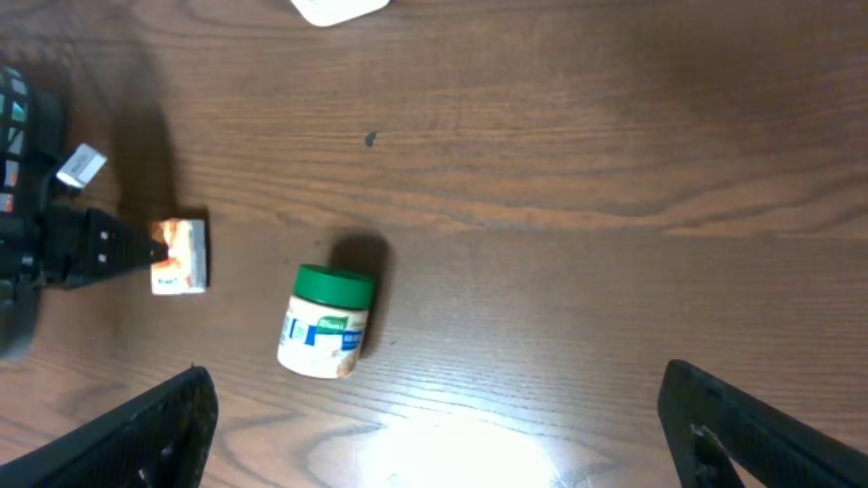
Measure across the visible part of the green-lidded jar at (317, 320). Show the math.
Physical span ≈ 6.2 cm
Opposite edges: (287, 313), (362, 331)
Apparent span = √((362 − 287)² + (331 − 313)²) = 77 px
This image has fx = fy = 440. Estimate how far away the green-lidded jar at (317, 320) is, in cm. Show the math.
Depth = focal length × physical span / apparent span = 440 × 6.2 / 77 = 35.4 cm
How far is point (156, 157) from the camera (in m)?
0.49
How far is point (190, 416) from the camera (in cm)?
8.7
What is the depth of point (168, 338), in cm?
46.7
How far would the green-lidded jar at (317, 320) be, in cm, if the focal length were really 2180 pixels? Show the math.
Depth = focal length × physical span / apparent span = 2180 × 6.2 / 77 = 175.5 cm
